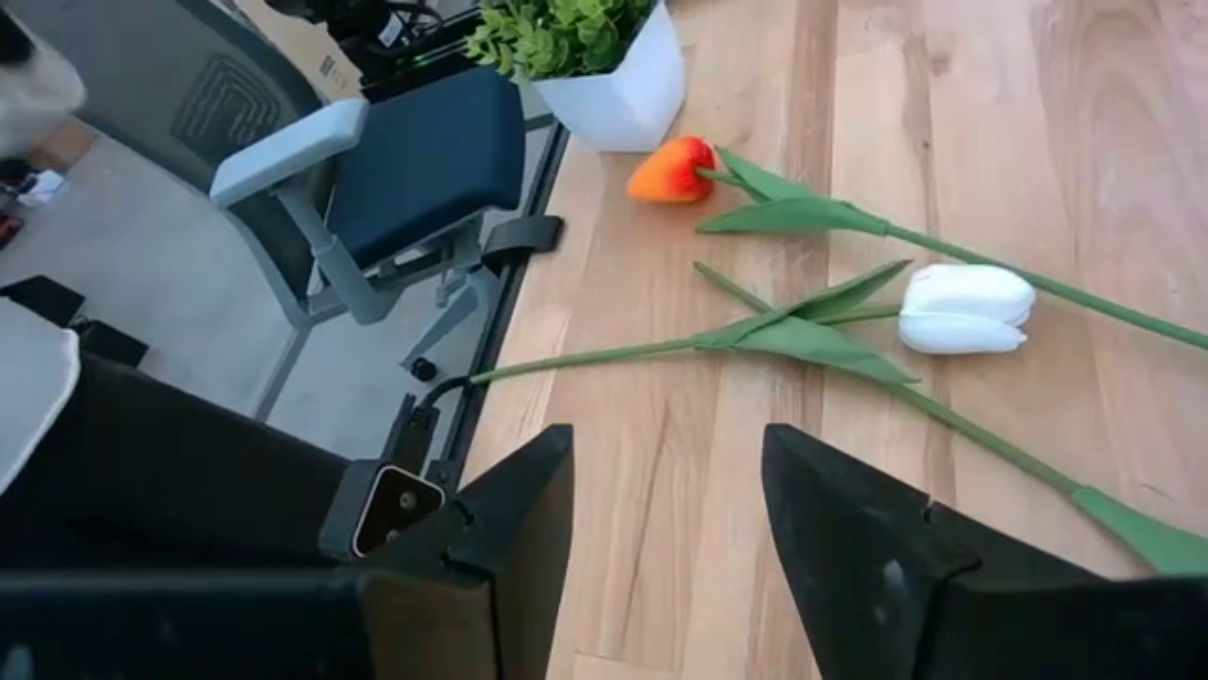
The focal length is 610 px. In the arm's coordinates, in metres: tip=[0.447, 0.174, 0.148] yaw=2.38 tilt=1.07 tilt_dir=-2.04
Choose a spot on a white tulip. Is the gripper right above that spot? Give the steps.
White tulip: pixel (967, 308)
Going straight down, the gripper lands at: (831, 619)
Offset right in the image ≈ 0.074 m
Offset up in the image ≈ 0.094 m
Image right, in the arm's axes = (cos(yaw), sin(yaw)) = (cos(2.38), sin(2.38)) = (-0.724, 0.690)
Image up, in the arm's axes = (-sin(yaw), cos(yaw)) = (-0.690, -0.724)
Move = offset right × image right + offset up × image up = 0.074 × (-0.724, 0.690) + 0.094 × (-0.690, -0.724) = (-0.118, -0.017) m
Target = tip + move = (0.447, 0.174) + (-0.118, -0.017) = (0.329, 0.157) m
Distance to move = √((-0.118)² + (-0.017)²) = 0.119 m
Lined up (within 0.02 m)? 0.119 ≥ 0.02, so no
